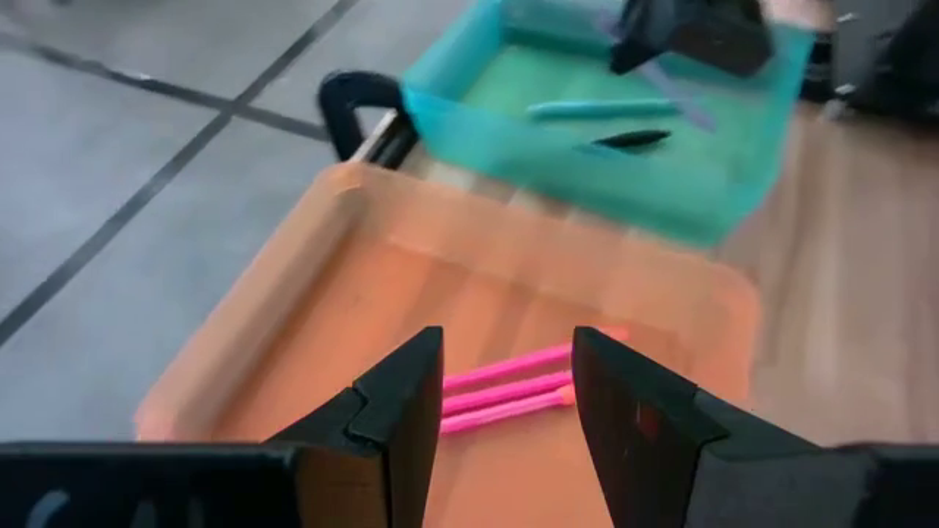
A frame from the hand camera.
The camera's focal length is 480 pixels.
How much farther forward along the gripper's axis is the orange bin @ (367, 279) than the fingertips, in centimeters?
About 20.6 centimetres along the axis.

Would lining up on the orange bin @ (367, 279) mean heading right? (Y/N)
N

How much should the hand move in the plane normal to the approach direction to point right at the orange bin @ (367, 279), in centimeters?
The gripper should go 8.3 centimetres left and 6.2 centimetres down.

